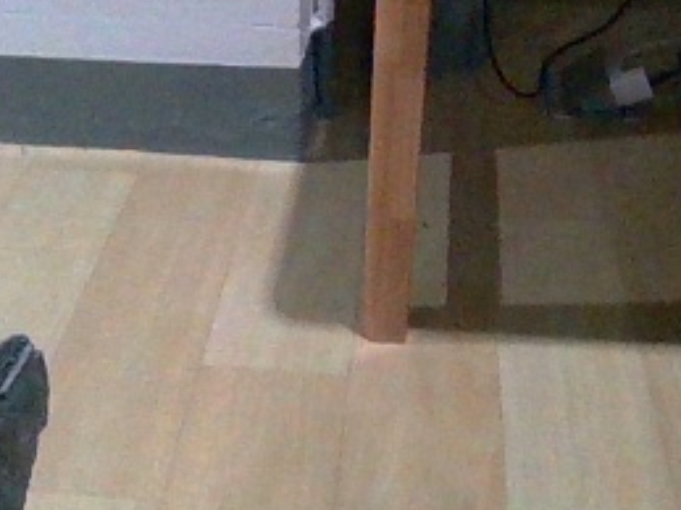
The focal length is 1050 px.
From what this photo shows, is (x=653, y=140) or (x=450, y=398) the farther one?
(x=653, y=140)

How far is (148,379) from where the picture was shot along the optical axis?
0.866 m

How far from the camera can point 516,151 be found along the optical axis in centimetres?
115.4

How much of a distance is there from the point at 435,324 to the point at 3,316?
373 mm

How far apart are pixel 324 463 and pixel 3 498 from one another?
71.5 cm

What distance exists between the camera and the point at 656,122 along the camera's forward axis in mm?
1208

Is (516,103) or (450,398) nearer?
(450,398)

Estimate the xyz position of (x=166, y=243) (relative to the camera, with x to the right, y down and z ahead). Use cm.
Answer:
(-16.5, -1.2, 100.9)

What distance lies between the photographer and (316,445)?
80.9 cm

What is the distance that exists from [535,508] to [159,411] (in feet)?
0.971

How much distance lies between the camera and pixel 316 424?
82.7cm

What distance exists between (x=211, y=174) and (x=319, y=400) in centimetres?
34.2

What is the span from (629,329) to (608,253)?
110 mm

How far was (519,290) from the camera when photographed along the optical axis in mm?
960

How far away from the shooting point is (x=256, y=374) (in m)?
0.869

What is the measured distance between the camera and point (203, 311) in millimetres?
930

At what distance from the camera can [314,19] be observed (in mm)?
1011

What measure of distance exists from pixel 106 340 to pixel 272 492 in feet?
0.723

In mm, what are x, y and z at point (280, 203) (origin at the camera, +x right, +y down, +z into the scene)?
(-61, -53, 1063)

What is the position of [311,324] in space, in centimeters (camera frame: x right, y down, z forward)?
(-2.5, 5.9, 91.9)
